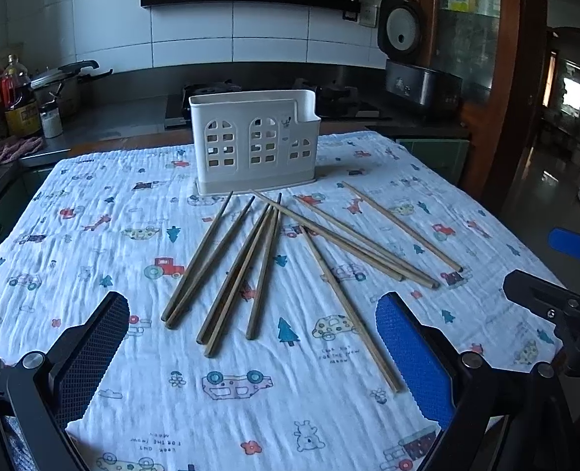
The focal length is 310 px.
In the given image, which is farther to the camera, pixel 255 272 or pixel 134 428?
pixel 255 272

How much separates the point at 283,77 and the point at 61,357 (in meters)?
1.32

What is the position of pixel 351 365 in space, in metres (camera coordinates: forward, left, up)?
(0.247, -0.056, -0.113)

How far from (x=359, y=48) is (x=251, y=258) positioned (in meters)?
1.31

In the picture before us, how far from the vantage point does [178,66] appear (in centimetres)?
101.5

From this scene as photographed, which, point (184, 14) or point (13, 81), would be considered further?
point (184, 14)

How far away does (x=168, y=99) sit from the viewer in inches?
38.75

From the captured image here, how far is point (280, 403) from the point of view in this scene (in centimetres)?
21.6

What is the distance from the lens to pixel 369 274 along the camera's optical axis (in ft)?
1.11

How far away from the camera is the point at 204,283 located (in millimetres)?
309

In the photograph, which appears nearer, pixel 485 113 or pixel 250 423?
pixel 250 423

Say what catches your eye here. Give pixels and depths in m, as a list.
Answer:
- white plastic utensil holder [255,141]: 0.420 m
- printed white cloth [200,424]: 0.193 m

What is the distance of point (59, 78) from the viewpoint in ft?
2.35

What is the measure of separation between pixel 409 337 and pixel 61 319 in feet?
1.01

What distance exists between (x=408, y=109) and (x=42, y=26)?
1524 mm

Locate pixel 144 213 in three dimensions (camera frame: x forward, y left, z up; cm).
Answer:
(40.3, 20.7, 2.9)

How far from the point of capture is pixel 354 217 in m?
0.42

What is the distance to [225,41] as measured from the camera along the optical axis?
40.74 inches
